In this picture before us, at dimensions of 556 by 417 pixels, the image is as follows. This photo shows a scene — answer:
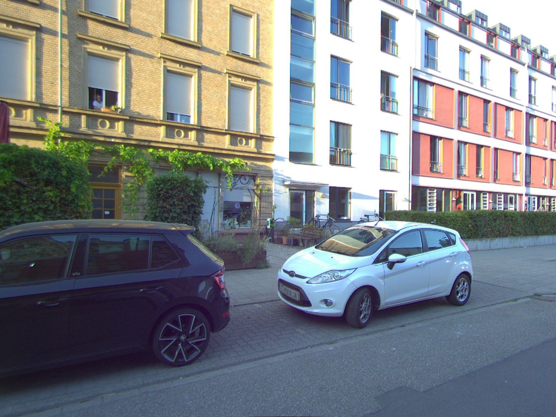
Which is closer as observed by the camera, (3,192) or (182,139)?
(3,192)

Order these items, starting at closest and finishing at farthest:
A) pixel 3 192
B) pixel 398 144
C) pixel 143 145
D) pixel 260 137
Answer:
pixel 3 192
pixel 143 145
pixel 260 137
pixel 398 144

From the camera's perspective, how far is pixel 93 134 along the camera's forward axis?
13.2 metres

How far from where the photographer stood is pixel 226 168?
1534 centimetres

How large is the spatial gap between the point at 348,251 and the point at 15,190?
247 inches

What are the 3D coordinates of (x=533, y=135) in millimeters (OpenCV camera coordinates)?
(23484, -6421, 30744)

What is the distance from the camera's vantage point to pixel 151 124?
14.5 meters

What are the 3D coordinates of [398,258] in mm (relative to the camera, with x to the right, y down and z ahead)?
(1830, 734, 5137)

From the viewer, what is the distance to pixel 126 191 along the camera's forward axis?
14.0m

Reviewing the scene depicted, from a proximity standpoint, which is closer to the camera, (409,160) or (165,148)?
(165,148)

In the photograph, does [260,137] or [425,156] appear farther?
[425,156]

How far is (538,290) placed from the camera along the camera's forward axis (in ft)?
23.8

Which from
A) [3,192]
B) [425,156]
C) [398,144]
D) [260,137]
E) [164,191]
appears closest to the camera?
[3,192]

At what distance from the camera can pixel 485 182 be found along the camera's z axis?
1057 inches

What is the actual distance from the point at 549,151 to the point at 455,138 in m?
15.1

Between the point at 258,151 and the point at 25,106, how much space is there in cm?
908

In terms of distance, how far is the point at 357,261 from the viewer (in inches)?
197

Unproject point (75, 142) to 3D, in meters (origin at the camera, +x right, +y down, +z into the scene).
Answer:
(-7.41, -2.34, 12.84)

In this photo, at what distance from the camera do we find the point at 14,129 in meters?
12.1

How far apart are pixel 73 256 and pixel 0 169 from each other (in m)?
4.59

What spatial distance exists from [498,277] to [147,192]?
8741 mm

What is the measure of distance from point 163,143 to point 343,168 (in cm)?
985

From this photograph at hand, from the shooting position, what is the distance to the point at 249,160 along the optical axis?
54.8ft
